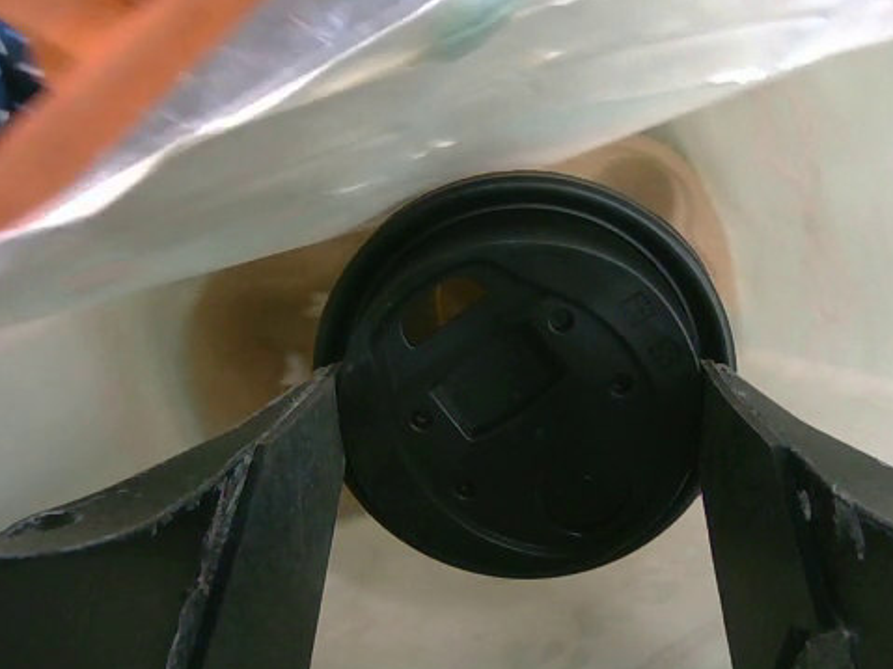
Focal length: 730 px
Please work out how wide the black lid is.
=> Probably around 7.7 cm.
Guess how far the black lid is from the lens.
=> Somewhere near 13.9 cm.
